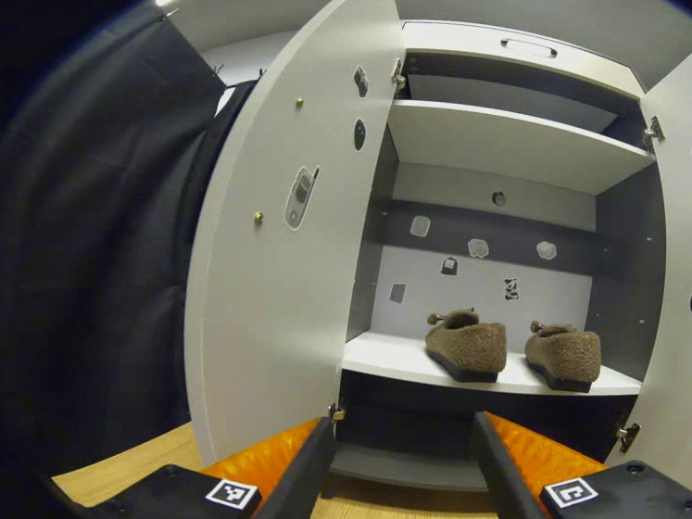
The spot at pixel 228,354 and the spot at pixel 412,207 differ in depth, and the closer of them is the spot at pixel 228,354.
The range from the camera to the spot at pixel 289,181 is 22 cm.
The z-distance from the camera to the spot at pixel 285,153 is 20 cm.
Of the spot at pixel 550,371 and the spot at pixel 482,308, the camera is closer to the spot at pixel 550,371.
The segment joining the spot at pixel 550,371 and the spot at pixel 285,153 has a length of 40 cm.
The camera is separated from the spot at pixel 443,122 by 46 cm.
